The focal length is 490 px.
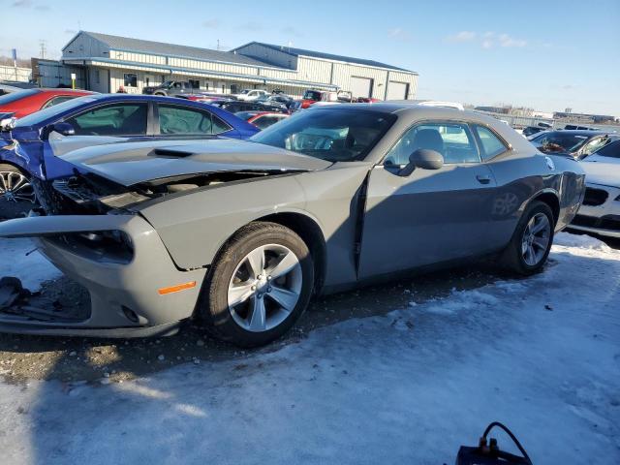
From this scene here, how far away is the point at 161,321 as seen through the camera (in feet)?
8.57

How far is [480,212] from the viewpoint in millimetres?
4109

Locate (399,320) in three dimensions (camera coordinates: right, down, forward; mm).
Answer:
(661, 647, 3602)

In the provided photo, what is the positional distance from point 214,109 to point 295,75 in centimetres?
5279

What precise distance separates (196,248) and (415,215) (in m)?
1.72

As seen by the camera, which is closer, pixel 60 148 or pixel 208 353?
pixel 208 353

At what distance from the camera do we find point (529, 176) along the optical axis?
14.8 feet

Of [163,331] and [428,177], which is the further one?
[428,177]

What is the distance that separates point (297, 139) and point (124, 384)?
225 cm

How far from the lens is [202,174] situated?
276cm

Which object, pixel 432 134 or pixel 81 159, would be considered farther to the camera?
pixel 432 134

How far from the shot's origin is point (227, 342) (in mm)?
2975

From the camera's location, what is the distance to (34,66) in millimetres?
48188

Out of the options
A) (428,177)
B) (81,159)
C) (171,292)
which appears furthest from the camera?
(428,177)

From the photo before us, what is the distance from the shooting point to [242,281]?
9.63 feet

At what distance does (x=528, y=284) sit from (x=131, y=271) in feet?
12.4

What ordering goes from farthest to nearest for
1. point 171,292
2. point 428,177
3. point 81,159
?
point 428,177, point 81,159, point 171,292

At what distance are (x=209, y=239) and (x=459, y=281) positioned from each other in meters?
2.85

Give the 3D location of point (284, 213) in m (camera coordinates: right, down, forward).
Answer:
(-0.16, -0.12, 3.01)

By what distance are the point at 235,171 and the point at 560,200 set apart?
12.2 ft

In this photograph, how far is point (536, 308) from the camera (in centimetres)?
408

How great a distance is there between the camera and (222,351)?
299 cm

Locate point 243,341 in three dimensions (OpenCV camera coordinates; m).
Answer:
(-0.40, 0.65, 2.93)
